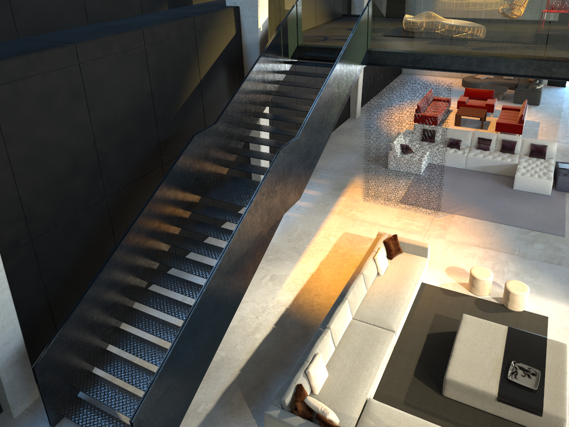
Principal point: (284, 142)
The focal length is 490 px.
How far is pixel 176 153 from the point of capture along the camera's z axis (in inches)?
380

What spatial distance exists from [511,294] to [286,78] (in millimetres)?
7562

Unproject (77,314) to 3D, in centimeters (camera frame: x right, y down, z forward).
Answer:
(-292, 243, 687)

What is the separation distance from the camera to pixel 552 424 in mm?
6279

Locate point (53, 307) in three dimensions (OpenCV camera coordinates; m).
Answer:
(-3.59, 2.55, 7.55)

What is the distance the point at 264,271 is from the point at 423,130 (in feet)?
23.8

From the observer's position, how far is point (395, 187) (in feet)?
42.5

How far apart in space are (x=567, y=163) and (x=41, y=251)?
40.8 ft

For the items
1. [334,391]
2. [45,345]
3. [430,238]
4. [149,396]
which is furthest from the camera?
[430,238]

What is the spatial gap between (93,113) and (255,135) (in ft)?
15.7

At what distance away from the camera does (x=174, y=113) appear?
30.9 feet

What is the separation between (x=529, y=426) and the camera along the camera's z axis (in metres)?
6.44

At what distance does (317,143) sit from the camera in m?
9.14

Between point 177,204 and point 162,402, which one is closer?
point 162,402

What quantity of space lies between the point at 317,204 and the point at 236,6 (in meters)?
5.15

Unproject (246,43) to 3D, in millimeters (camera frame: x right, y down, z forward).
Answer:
(-862, -2245, 11046)

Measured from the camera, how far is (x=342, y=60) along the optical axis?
9644mm

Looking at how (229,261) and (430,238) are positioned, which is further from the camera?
(430,238)

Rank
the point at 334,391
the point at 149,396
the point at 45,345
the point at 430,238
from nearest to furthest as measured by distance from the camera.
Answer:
the point at 149,396
the point at 334,391
the point at 45,345
the point at 430,238

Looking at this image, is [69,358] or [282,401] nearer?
[282,401]

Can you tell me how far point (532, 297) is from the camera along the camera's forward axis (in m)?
8.83

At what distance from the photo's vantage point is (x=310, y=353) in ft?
22.7

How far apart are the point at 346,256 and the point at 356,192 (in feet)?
9.23
